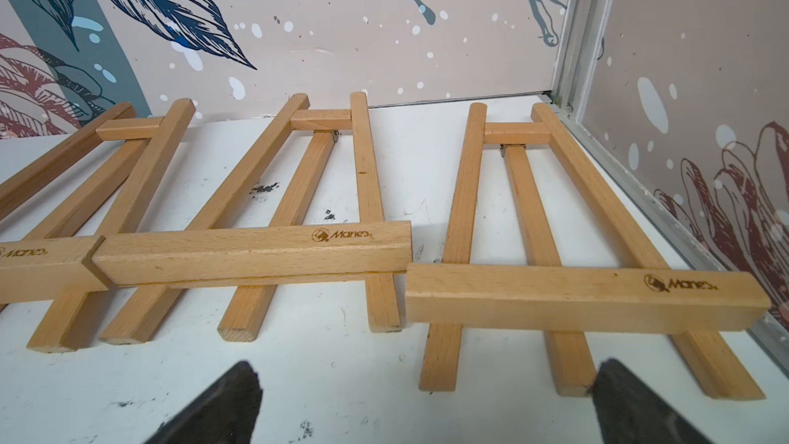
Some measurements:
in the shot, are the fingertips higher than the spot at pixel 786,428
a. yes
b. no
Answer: a
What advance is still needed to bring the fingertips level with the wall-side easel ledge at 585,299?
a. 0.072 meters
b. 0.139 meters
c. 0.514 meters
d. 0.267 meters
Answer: a
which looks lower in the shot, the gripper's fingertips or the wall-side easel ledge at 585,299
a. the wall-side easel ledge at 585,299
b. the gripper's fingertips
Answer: b
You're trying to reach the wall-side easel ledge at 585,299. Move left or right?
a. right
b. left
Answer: a
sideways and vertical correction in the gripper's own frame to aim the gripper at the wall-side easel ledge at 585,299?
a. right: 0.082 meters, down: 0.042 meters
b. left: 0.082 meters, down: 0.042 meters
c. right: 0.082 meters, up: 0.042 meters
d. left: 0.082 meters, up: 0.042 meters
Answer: a
